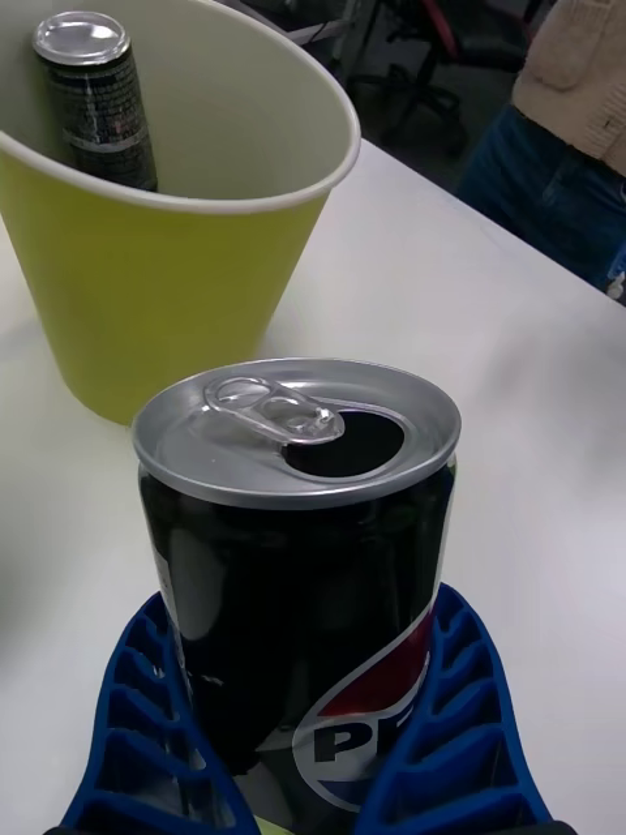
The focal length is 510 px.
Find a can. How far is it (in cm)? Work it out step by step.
Pixel: (91, 73)
Edges: (54, 113), (140, 94)
Apparent size = sqrt((140 - 54)^2 + (113 - 94)^2) = 88 px
Real size ≈ 5.2 cm
Distance from the camera = focal length * real size / apparent size = 510 * 5.2 / 88 = 30.1 cm
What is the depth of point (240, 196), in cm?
38.0
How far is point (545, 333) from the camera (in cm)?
60.9
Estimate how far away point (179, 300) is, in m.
0.266
